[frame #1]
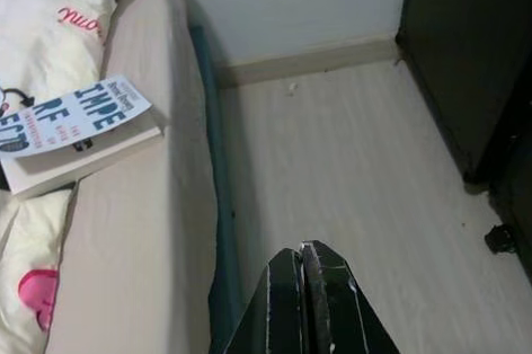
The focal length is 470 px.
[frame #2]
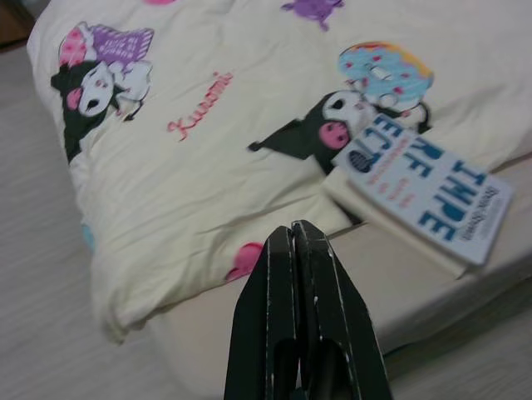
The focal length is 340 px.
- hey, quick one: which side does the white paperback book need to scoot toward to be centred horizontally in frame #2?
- Left.
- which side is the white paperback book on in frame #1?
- Left.
